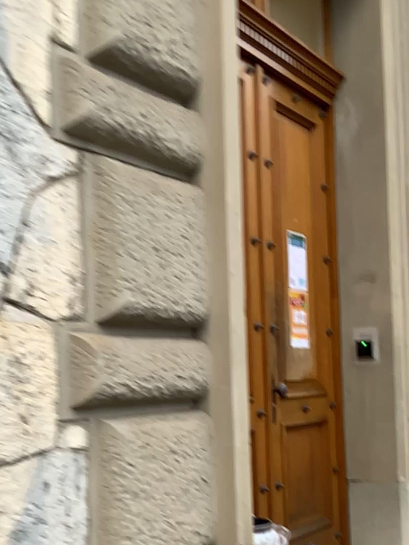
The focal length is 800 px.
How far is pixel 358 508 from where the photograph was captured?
4.32m

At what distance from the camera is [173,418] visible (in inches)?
98.6

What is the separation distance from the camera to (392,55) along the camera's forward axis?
459 cm

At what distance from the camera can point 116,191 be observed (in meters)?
2.38

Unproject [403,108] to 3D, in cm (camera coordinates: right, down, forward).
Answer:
(109, -90, 459)

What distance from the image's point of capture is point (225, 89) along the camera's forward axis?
114 inches

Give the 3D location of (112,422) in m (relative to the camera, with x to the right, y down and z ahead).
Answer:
(-0.27, 0.43, 2.29)

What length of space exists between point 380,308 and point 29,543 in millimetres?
2850

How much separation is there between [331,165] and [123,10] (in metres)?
2.29

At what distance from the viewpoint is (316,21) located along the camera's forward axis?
4.72 m

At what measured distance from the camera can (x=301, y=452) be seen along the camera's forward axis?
13.9 feet

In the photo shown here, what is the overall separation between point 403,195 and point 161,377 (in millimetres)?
2577

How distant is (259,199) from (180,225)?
135 centimetres

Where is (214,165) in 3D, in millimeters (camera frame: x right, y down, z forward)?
(33, -370, 2820)

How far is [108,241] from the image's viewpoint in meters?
2.35

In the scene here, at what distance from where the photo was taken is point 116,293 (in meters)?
2.34
